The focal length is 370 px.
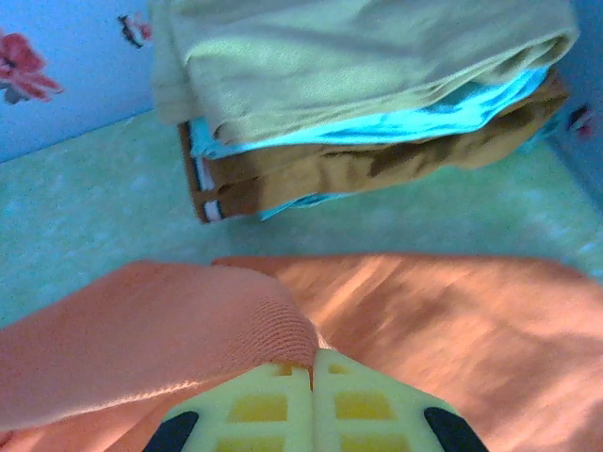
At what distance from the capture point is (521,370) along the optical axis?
30.3 cm

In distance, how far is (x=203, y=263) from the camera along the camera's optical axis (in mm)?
405

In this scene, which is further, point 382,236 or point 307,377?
point 382,236

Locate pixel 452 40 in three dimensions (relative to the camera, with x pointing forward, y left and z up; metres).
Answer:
(0.301, -0.123, 0.154)

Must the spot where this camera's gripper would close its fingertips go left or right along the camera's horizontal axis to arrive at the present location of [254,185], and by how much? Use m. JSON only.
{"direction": "left", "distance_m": 0.049}

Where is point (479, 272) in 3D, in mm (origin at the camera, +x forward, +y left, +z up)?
(335, -161, -42)

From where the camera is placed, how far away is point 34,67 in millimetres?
448

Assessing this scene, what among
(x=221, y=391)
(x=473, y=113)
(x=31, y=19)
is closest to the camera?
(x=221, y=391)

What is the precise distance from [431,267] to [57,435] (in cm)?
34.0

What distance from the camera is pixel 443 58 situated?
0.300m

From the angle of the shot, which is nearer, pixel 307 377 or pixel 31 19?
pixel 307 377

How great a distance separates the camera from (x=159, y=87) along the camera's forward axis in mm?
314

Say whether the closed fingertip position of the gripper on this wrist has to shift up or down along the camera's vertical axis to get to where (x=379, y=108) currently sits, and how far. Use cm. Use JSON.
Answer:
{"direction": "up", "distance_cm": 14.0}

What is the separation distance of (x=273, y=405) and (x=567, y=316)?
0.342 m

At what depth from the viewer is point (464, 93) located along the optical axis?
0.325m

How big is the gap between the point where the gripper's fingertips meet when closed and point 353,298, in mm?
252

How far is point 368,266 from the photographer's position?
344 mm

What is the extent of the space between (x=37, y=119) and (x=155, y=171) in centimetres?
19.9

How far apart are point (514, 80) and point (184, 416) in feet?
1.212

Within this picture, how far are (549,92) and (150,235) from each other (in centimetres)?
45.1

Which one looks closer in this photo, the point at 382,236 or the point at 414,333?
the point at 414,333

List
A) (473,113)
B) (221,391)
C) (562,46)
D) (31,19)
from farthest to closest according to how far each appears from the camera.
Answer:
1. (31,19)
2. (473,113)
3. (562,46)
4. (221,391)

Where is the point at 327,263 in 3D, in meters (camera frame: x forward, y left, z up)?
(0.350, -0.022, -0.035)

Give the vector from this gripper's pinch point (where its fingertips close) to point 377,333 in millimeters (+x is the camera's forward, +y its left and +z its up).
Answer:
(230, -63, -58)

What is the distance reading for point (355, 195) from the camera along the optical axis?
0.410 metres

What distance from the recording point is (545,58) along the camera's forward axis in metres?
0.299

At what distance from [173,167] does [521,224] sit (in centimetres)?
40.7
